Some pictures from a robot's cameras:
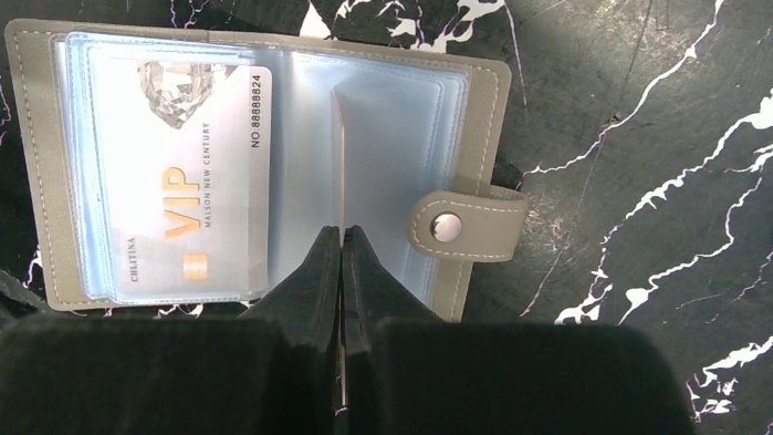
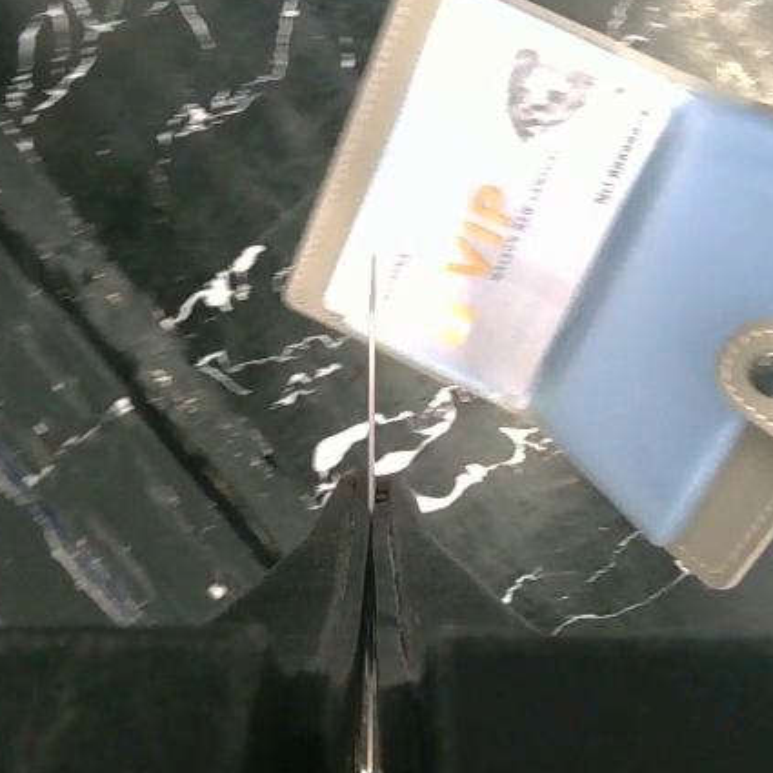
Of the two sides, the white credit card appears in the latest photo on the right.
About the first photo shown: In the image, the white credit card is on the left.
